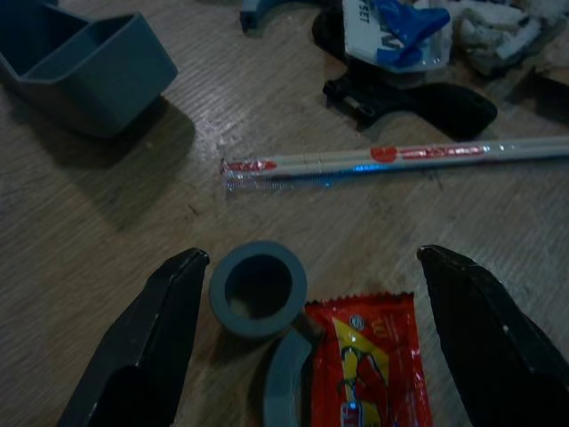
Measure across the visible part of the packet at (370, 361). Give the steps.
Actual size ~ 3.4 cm
Edge pixels: (313, 365), (420, 359)
Apparent size = sqrt((420 - 313)**2 + (365 - 359)**2) = 107 px
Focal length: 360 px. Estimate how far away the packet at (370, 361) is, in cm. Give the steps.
Distance from the camera = focal length * actual size / apparent size = 360 * 3.4 / 107 = 11.4 cm
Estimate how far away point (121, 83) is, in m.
0.150
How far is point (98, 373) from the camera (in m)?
0.061
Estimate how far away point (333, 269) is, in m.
0.141
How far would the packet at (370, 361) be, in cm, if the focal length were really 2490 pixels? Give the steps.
Distance from the camera = focal length * actual size / apparent size = 2490 * 3.4 / 107 = 79.1 cm
